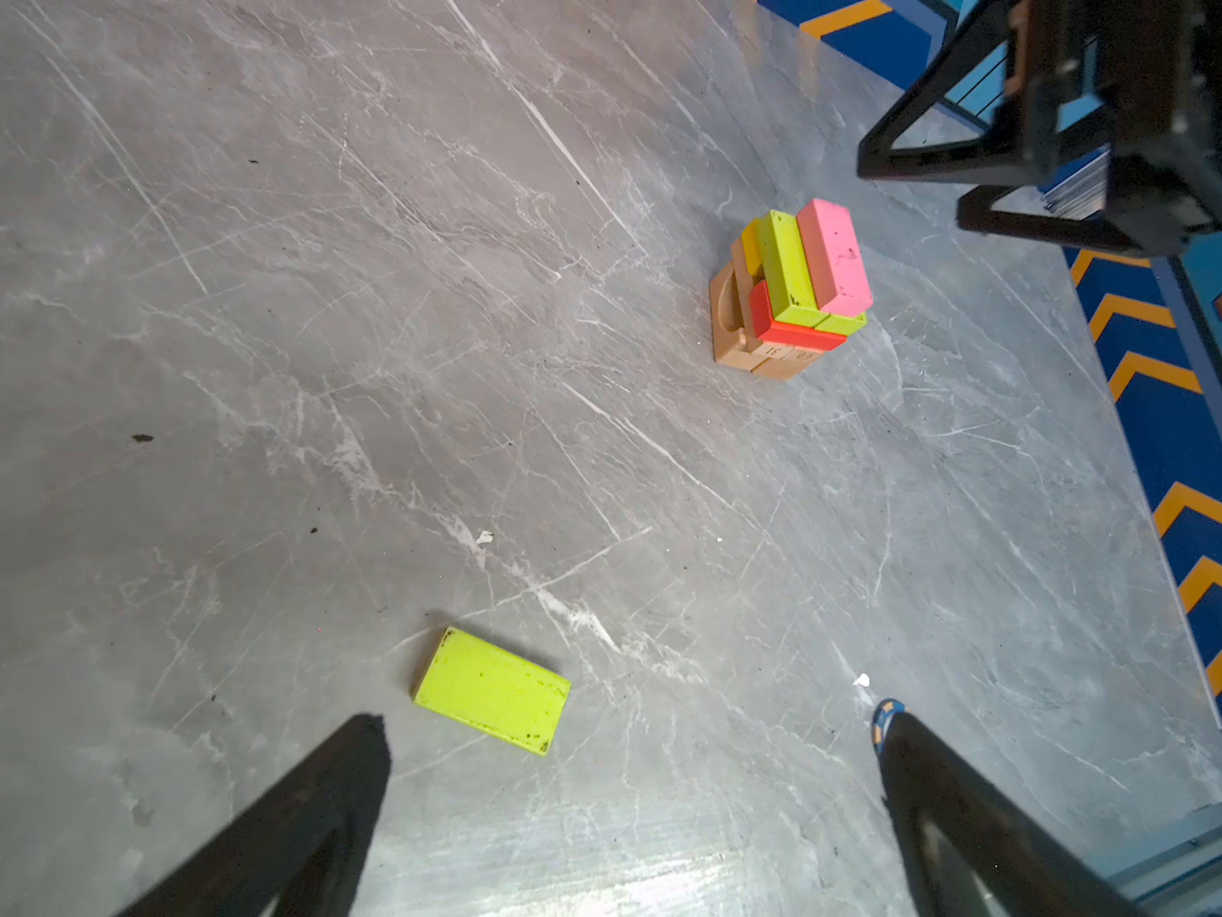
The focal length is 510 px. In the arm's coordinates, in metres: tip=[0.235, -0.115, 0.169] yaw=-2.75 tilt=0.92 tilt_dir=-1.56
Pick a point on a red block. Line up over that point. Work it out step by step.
Red block: at (793, 337)
Where the gripper would land: (477, 699)
Gap right in the image ≈ 0.158 m
Gap up in the image ≈ 0.180 m
Image right, in the arm's axes = (cos(yaw), sin(yaw)) = (cos(-2.75), sin(-2.75)) = (-0.924, -0.382)
Image up, in the arm's axes = (-sin(yaw), cos(yaw)) = (0.382, -0.924)
Move = gap right · image right + gap up · image up = 0.158 · (-0.924, -0.382) + 0.180 · (0.382, -0.924) = (-0.077, -0.227) m
Target = tip + move = (0.235, -0.115) + (-0.077, -0.227) = (0.158, -0.342) m
Length of the move = √((-0.077)² + (-0.227)²) = 0.240 m
Lined up before the move (within 0.02 m)? 0.240 ≥ 0.02, so no
